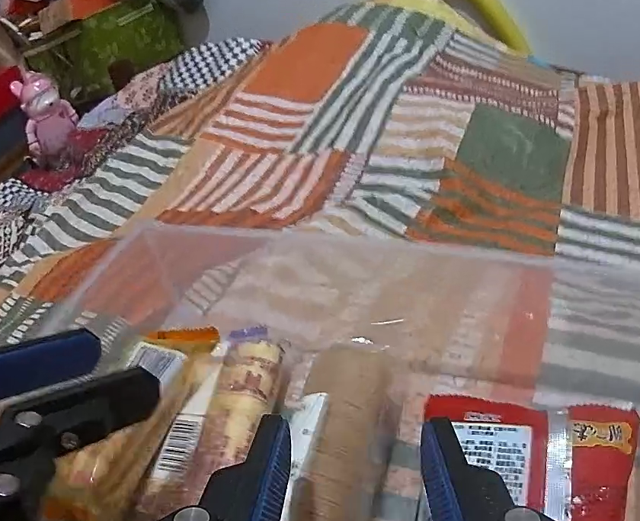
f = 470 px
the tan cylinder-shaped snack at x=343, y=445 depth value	156 millimetres.
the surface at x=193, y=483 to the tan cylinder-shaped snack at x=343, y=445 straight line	60 millimetres.
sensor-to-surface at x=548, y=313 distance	228 millimetres.
